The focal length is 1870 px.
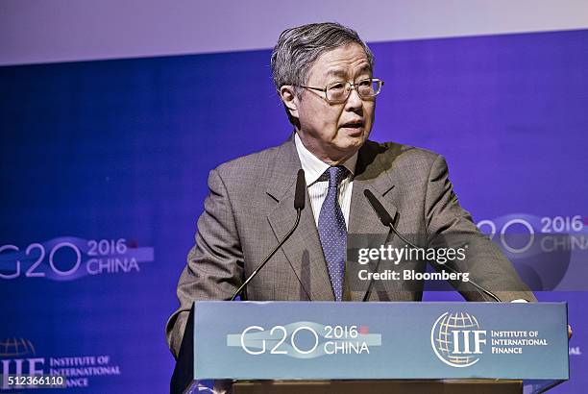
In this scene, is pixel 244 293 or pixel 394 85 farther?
pixel 394 85

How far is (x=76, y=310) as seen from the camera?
8078 mm

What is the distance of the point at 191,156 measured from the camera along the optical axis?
8094 mm

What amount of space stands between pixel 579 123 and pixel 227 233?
240 centimetres

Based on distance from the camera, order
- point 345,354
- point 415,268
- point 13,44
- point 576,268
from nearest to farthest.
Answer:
point 345,354, point 415,268, point 576,268, point 13,44

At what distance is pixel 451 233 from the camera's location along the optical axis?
5.31m

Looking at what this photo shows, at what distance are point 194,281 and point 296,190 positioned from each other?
0.68 meters

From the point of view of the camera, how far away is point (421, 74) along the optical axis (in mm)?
7797

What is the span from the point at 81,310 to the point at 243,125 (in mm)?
1065

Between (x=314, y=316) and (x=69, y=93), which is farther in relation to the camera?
(x=69, y=93)

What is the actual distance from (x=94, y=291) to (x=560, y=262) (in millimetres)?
2165

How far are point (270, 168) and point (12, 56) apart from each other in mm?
2947

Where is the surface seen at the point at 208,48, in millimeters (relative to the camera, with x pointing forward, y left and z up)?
(8141, 371, 647)

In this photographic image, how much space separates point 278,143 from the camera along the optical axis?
791 centimetres

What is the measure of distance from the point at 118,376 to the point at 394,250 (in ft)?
9.31

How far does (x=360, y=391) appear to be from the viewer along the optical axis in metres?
3.79

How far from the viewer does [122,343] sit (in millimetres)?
7957

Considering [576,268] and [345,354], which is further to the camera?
[576,268]

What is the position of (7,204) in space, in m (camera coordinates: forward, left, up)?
(8.31, 1.28, -0.03)

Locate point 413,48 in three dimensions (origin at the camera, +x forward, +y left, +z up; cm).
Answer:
(780, -50, 62)

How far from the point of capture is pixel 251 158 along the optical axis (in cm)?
590

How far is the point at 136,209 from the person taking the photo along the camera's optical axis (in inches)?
319

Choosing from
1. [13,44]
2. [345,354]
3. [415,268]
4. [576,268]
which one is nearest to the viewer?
[345,354]
